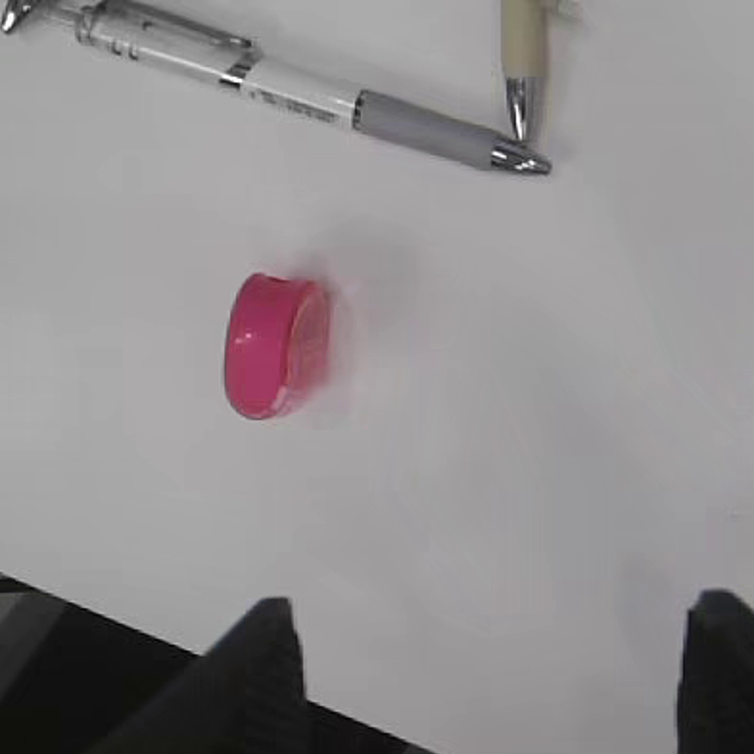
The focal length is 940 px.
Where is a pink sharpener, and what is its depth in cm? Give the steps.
Pixel: (275, 346)
Edges: (271, 417), (285, 279)
Apparent size = √((285 - 271)² + (417 - 279)²) = 139 px
True size ≈ 3.9 cm
Depth = focal length × true size / apparent size = 940 × 3.9 / 139 = 26.4 cm
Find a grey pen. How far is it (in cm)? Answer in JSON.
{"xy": [290, 87], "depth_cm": 26.5}
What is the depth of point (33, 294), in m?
0.302
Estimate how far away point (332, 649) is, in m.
0.321
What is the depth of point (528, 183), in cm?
27.1
